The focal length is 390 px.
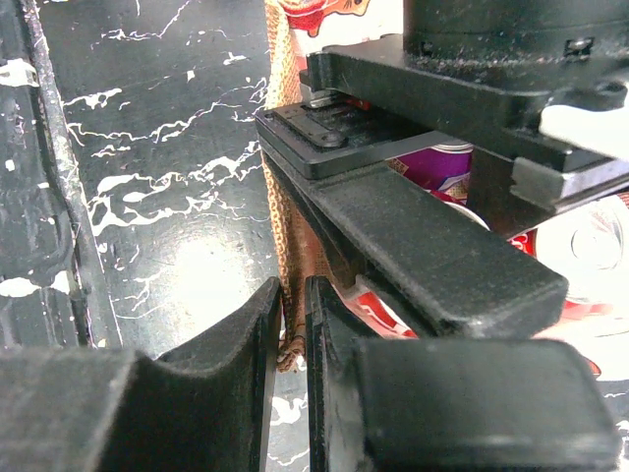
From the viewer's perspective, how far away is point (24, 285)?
0.274 meters

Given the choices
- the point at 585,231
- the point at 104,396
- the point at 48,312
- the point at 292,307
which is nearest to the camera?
the point at 104,396

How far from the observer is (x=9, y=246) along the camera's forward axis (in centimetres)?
27.5

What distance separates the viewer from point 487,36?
7.4 cm

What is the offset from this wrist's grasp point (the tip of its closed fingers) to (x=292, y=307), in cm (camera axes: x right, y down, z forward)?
(0.0, 0.8, -0.5)

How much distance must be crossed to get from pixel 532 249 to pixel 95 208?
27.8 centimetres

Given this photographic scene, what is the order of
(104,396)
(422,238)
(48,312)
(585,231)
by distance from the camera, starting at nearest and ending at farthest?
(104,396) → (422,238) → (585,231) → (48,312)

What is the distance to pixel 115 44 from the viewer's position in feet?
0.938

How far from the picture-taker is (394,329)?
15.8 cm

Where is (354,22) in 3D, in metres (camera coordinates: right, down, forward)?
(0.016, -0.089, 0.157)

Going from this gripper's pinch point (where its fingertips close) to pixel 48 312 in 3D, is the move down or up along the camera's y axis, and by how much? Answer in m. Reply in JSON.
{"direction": "down", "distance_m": 0.035}

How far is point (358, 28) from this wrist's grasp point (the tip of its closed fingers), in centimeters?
10.8

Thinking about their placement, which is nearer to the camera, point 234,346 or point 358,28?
point 234,346

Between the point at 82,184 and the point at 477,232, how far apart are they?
0.289 meters

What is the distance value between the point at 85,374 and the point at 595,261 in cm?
20.3

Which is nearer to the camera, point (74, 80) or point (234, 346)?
point (234, 346)

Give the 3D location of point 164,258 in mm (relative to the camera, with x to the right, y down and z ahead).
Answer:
(-108, 13, 278)

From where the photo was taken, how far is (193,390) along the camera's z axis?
0.141ft

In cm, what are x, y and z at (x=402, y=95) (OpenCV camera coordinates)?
(2.1, -3.4, 9.1)

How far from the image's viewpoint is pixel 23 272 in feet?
0.901

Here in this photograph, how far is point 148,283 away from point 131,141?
4.14 inches

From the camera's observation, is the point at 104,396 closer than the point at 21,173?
Yes

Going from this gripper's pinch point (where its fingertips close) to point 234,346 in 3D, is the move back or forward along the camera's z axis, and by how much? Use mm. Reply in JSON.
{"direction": "back", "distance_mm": 70}

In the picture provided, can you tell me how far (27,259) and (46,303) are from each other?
0.115 feet

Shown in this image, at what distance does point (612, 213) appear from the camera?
0.559ft

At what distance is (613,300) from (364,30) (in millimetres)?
162

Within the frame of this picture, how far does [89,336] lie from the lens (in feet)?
0.904
